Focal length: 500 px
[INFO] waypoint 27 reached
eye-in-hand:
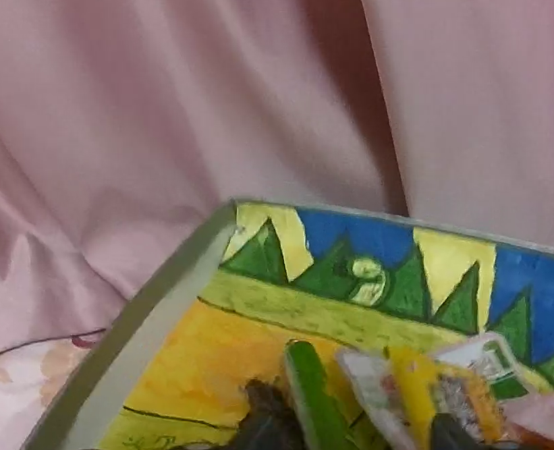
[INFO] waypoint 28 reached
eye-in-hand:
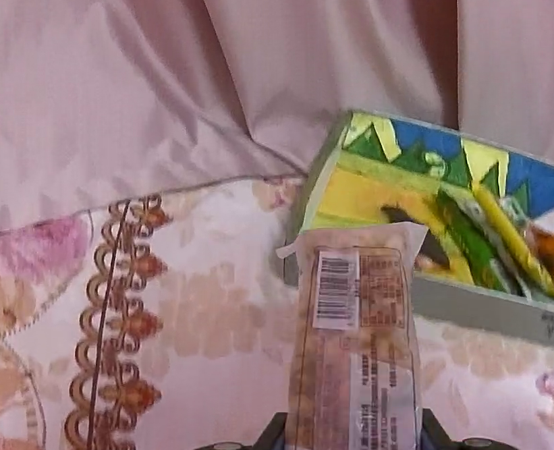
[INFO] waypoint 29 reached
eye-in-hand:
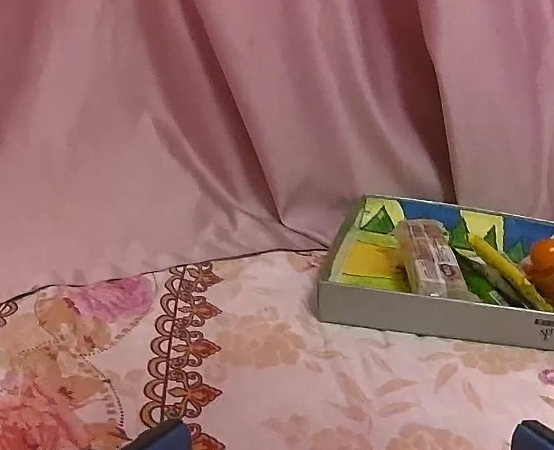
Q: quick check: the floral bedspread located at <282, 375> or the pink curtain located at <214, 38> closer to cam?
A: floral bedspread
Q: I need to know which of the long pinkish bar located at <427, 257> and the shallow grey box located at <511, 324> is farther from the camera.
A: long pinkish bar
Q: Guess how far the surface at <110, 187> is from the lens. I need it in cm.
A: 53.6
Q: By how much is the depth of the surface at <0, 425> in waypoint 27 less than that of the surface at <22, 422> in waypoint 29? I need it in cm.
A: 6.5
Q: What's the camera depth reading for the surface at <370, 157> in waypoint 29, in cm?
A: 58.6
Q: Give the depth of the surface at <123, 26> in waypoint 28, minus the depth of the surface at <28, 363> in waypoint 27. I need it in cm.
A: 21.1
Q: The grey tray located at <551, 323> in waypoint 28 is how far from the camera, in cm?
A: 28.6
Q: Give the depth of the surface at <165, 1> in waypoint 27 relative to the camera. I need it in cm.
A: 26.7
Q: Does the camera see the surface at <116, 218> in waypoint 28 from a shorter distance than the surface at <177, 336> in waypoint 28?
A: No.
